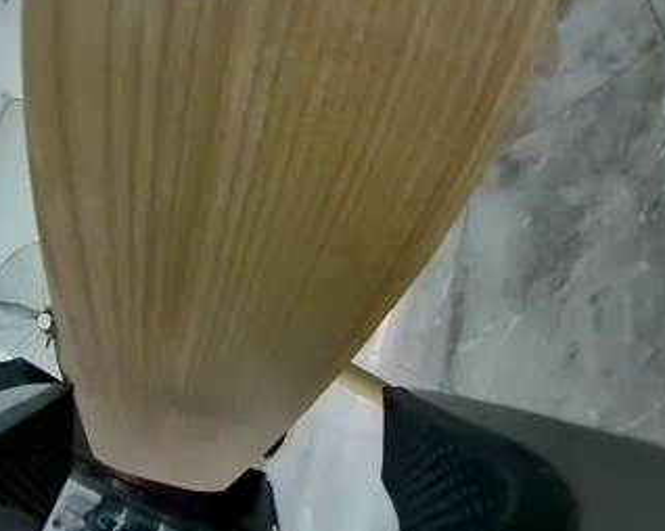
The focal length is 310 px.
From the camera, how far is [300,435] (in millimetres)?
972

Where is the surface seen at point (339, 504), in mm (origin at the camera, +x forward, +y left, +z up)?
(598, -45, -484)

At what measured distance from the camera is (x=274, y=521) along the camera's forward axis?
2.577ft

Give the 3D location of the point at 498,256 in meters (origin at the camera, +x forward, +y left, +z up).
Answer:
(0.528, -0.269, 0.012)

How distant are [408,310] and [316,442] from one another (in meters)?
0.445

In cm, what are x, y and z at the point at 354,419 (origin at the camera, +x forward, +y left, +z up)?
(73.1, -6.3, -35.0)

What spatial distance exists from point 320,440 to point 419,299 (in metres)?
0.458

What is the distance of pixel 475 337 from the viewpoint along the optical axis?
516 mm

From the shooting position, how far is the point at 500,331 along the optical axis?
0.475m

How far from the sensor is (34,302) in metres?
0.940

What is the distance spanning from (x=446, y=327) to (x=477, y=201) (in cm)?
23.7

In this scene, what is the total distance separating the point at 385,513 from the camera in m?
0.482

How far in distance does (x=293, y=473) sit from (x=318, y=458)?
0.158 m

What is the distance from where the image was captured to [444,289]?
0.638m

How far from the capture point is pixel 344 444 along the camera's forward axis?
28.19 inches

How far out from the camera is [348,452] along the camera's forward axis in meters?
0.682

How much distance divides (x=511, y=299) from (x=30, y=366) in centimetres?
136.3
